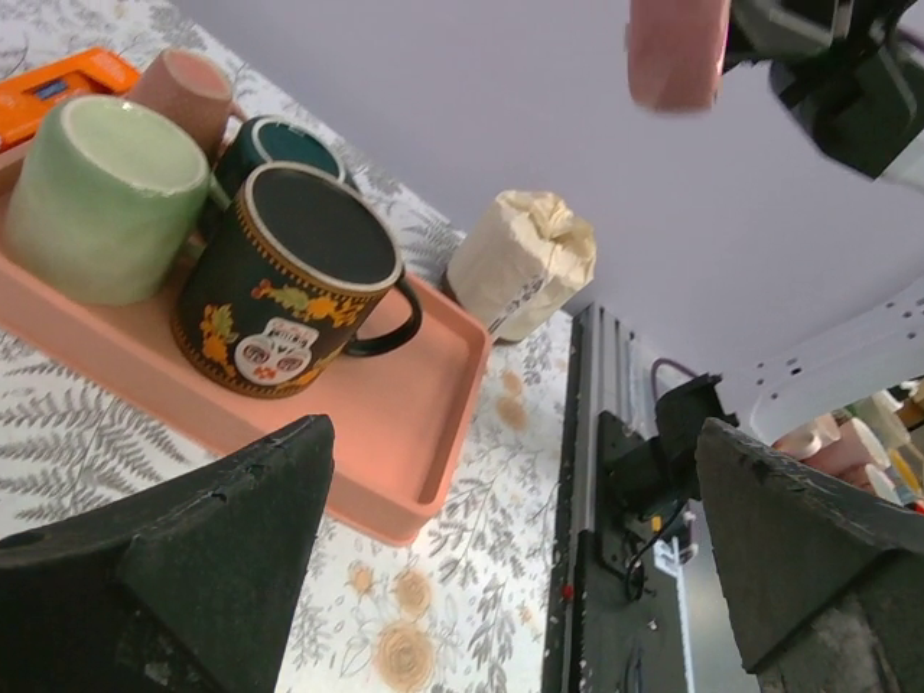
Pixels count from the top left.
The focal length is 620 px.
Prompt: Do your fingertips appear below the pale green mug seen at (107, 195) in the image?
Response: yes

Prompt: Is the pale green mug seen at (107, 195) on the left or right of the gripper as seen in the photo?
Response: left

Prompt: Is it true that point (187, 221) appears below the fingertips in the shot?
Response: no

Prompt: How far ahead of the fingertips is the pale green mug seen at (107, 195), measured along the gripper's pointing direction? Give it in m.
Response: 0.18

